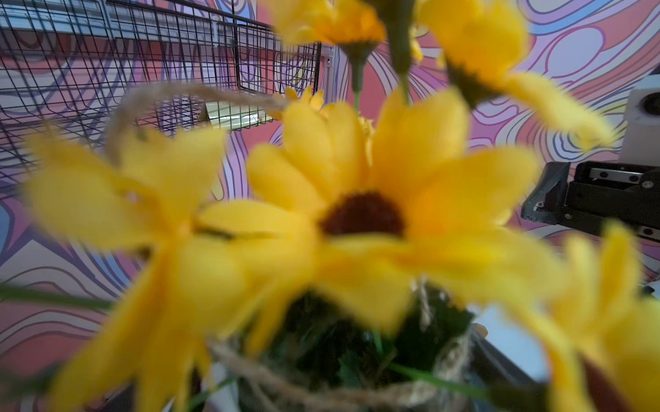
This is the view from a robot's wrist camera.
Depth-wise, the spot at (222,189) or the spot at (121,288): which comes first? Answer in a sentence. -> Looking at the spot at (222,189) and the spot at (121,288), the camera sits closer to the spot at (121,288).
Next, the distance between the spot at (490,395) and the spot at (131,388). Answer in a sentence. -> The Euclidean distance from the spot at (490,395) to the spot at (131,388) measures 10 cm.
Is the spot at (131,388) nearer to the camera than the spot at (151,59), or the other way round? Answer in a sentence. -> Comparing the spot at (151,59) and the spot at (131,388), the smaller distance from the camera belongs to the spot at (131,388).
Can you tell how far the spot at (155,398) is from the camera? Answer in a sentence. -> The z-distance from the camera to the spot at (155,398) is 6 cm.
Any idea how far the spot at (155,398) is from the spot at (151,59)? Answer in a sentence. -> The actual distance between the spot at (155,398) and the spot at (151,59) is close to 37 cm.
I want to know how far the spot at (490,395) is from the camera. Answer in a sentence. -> The distance between the lens and the spot at (490,395) is 7 cm.
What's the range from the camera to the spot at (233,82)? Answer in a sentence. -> The spot at (233,82) sits 41 cm from the camera.
